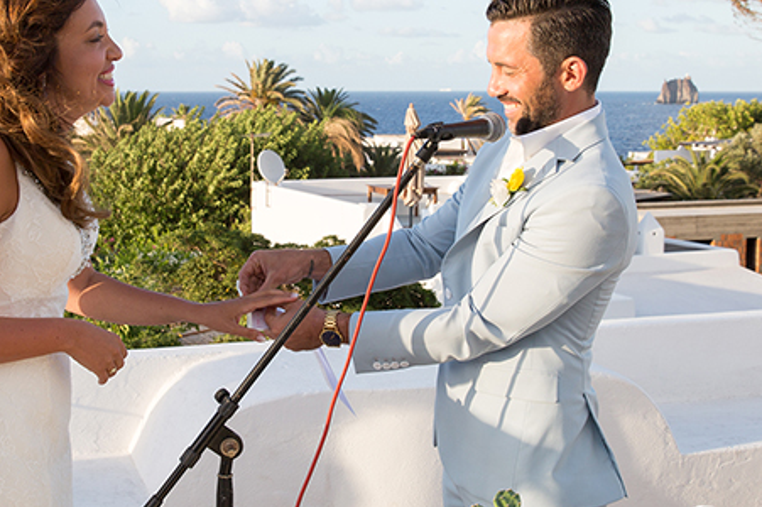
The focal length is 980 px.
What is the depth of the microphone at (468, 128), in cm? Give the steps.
Edge pixels: (415, 131), (506, 131)
Real size across the view ≈ 18.4 cm
Size in pixels = 506 - 415 = 91 px
Depth = focal length · real size / size in pixels = 980 · 18.4 / 91 = 198.2 cm
